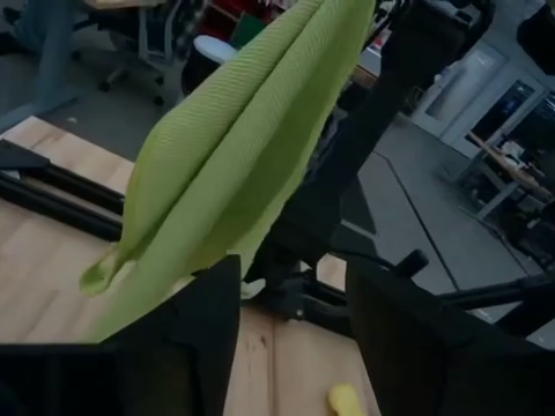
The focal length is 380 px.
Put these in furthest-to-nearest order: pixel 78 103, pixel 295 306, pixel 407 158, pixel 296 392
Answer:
pixel 407 158
pixel 78 103
pixel 295 306
pixel 296 392

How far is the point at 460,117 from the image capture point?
5420 mm

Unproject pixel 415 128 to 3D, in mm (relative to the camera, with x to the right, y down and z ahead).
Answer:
(2168, -1248, 5968)

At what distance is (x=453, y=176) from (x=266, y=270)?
559.5cm

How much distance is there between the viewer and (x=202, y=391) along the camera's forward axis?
0.211 ft

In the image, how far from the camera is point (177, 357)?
5.3 centimetres

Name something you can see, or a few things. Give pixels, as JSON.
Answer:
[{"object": "hanging cloth", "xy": [239, 138]}]

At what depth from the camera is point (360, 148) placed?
1.409 ft

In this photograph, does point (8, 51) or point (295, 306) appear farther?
point (8, 51)

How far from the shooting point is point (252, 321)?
0.484 metres

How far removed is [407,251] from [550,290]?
2733 mm

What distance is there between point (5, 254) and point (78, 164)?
19.7cm

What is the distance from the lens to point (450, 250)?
368.0 centimetres

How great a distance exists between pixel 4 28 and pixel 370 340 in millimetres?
2823

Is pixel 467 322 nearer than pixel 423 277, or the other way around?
pixel 467 322

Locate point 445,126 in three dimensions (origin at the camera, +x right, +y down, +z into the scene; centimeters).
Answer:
(244.3, -118.7, 552.1)

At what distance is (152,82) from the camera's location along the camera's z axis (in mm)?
2937

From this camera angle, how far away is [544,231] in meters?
4.599
